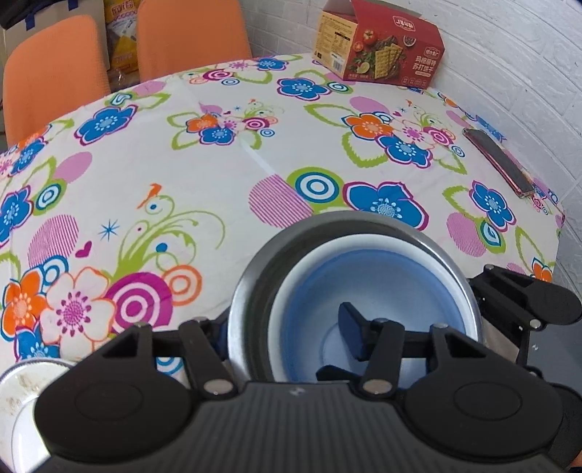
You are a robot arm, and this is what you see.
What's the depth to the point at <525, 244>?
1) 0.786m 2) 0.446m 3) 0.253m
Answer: 3
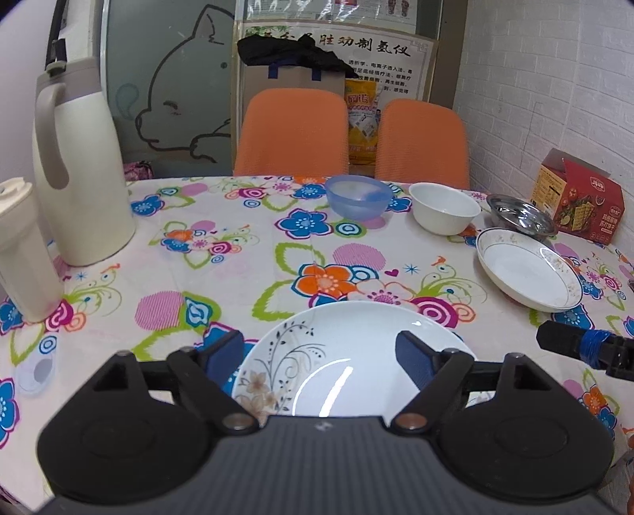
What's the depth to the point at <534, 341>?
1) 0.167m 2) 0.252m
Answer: 2
